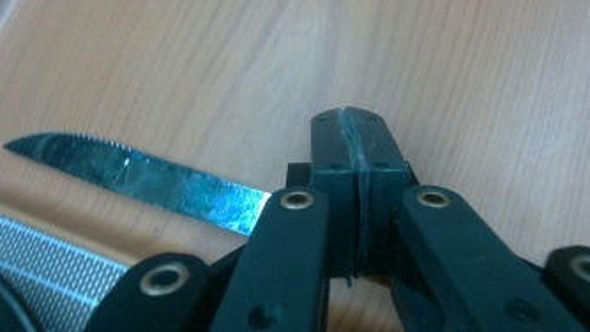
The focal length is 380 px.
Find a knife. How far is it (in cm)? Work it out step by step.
Position in the image: (165, 184)
Edge pixels: (127, 197), (142, 152)
Span in pixels = √((142 − 127)² + (197 − 152)²) = 47 px
Actual span ≈ 1.5 cm
Depth = focal length × actual span / span in pixels = 380 × 1.5 / 47 = 12.1 cm
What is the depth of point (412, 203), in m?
0.076
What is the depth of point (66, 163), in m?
0.130
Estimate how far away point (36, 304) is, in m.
0.122
